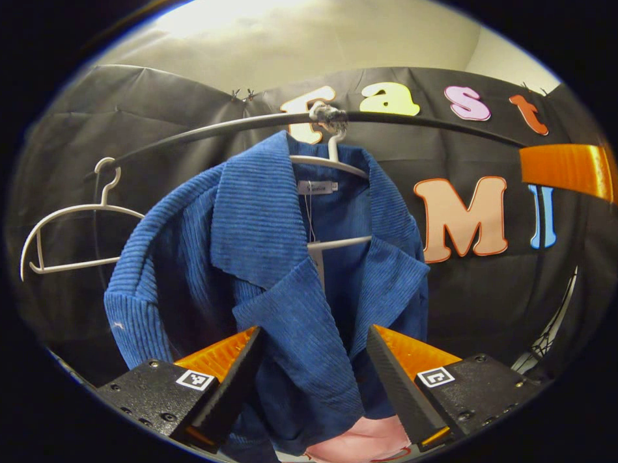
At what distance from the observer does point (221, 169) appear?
0.133 metres

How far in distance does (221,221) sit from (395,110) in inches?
31.47

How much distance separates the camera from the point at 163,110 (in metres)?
0.520

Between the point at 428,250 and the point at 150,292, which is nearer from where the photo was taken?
the point at 150,292

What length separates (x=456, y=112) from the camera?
503 mm

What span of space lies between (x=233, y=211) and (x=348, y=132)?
73.1cm

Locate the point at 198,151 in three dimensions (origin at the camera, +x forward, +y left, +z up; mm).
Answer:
(713, 455, 373)

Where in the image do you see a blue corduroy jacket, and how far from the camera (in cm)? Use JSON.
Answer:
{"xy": [281, 271], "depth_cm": 13.1}

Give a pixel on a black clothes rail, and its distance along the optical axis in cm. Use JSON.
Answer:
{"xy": [418, 120], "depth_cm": 21.5}

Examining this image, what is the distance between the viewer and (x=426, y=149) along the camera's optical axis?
1.830ft

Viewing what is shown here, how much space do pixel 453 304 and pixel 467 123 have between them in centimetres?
73.2

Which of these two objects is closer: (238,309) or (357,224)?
(238,309)

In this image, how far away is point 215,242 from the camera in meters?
0.124

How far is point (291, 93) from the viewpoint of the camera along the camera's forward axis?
33.95 inches

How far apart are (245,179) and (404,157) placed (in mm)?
630

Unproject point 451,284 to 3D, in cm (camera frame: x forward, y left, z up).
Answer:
(53.2, -45.4, -19.0)

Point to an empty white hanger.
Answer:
[73, 218]

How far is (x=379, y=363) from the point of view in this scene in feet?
0.311

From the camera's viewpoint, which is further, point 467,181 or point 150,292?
point 467,181

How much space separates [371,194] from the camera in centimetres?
22.0
